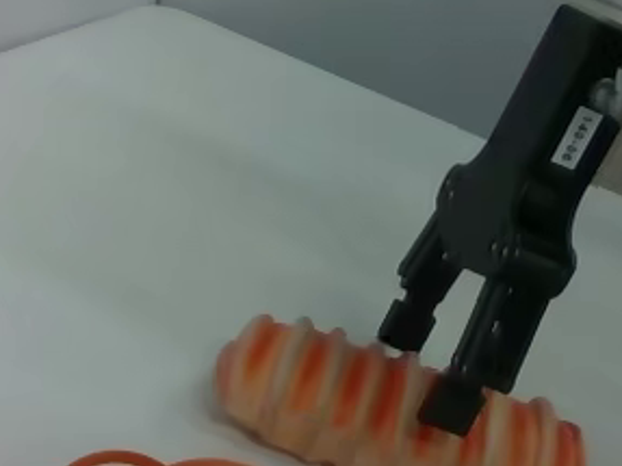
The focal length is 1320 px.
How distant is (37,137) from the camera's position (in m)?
0.653

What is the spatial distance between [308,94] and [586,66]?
0.424 m

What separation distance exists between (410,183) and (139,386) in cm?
30.0

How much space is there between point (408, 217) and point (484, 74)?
205mm

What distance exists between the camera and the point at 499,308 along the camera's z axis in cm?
43.2

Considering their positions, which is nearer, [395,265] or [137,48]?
[395,265]

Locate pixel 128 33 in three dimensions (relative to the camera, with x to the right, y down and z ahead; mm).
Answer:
(-113, -124, 822)

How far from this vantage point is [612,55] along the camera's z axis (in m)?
0.413

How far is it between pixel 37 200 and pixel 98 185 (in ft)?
0.132

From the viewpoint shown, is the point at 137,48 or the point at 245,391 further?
the point at 137,48

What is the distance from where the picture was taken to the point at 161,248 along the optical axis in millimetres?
592

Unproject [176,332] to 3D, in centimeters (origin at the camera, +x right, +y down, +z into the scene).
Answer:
(-5.4, 4.0, 53.2)

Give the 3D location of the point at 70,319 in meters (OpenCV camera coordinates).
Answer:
(-0.095, 0.034, 0.516)

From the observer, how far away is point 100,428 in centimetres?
45.9

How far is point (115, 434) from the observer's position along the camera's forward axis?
0.459 m

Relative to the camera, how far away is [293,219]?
660 mm

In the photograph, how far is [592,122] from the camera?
419 millimetres

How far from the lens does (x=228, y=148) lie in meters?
0.716

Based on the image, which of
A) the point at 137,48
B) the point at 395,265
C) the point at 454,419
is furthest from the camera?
the point at 137,48

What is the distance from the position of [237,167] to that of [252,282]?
4.78 inches

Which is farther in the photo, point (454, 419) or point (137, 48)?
point (137, 48)

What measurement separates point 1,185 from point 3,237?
0.048m

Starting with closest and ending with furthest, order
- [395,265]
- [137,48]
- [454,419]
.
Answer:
[454,419]
[395,265]
[137,48]
